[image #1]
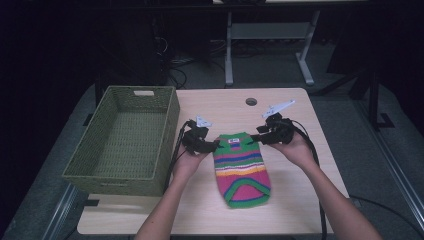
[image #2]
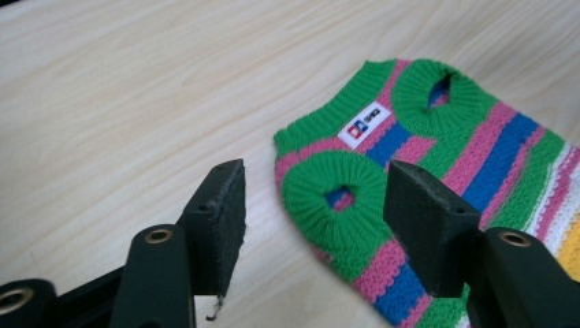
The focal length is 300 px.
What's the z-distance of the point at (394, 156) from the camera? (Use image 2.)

Maybe 7.2 in.

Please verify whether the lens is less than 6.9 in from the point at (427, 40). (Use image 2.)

no

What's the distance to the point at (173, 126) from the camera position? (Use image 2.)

7.9 in from the camera.

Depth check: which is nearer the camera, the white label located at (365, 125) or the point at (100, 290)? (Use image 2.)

That's the point at (100, 290).

